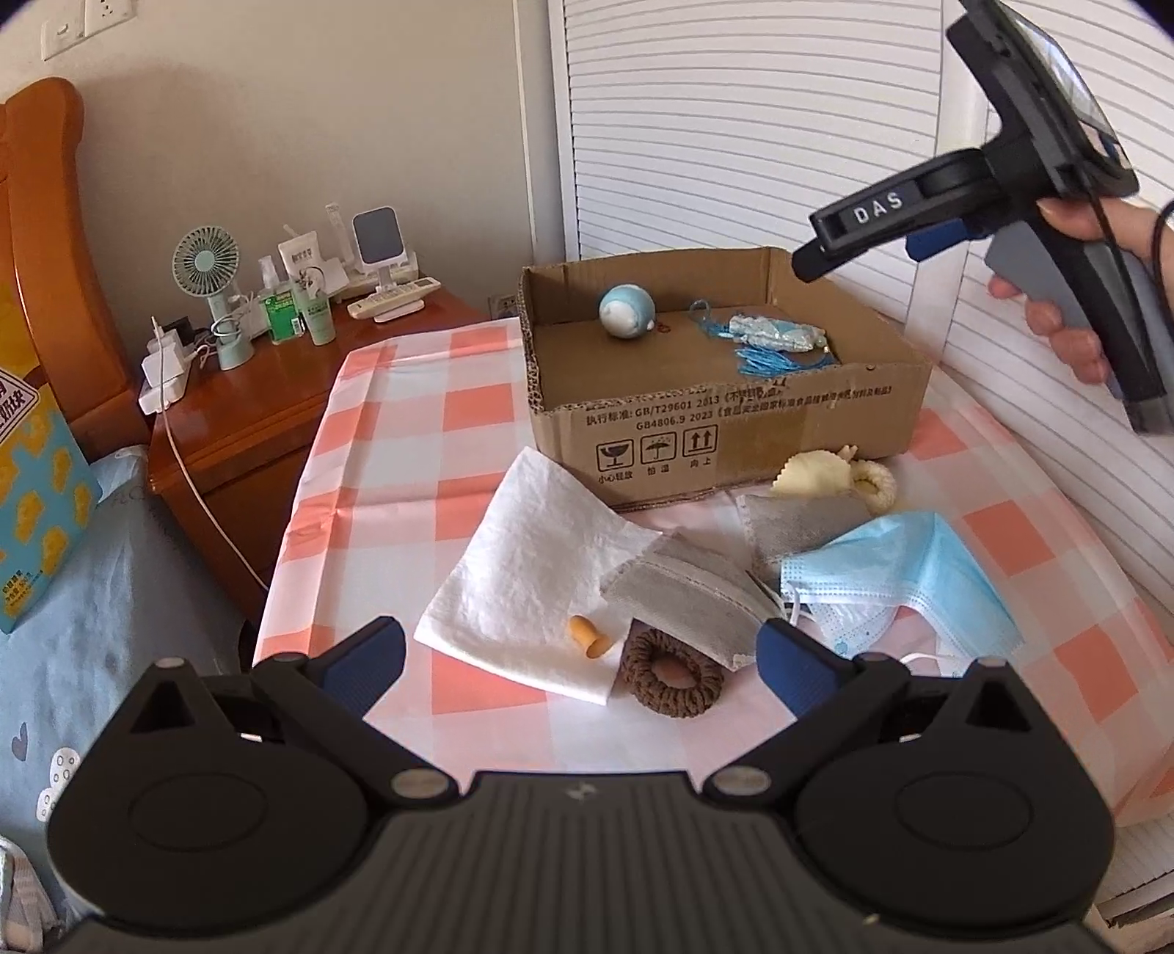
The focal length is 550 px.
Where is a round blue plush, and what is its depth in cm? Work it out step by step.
Pixel: (626, 311)
Edge pixels: (598, 311), (655, 311)
Apparent size = 655 - 598 = 57 px
Actual size ≈ 4.7 cm
Distance from the camera = focal length * actual size / apparent size = 550 * 4.7 / 57 = 45.4 cm
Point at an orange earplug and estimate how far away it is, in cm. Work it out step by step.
Pixel: (588, 636)
Edge pixels: (569, 618), (605, 654)
Apparent size = sqrt((605 - 569)^2 + (654 - 618)^2) = 51 px
Actual size ≈ 2.4 cm
Distance from the camera = focal length * actual size / apparent size = 550 * 2.4 / 51 = 25.9 cm
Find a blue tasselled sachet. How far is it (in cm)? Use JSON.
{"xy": [771, 336], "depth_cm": 40.2}
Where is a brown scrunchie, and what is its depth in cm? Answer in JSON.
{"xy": [670, 671], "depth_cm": 24.2}
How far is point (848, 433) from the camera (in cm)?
31.1
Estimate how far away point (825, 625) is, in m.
0.240
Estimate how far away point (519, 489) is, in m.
0.279
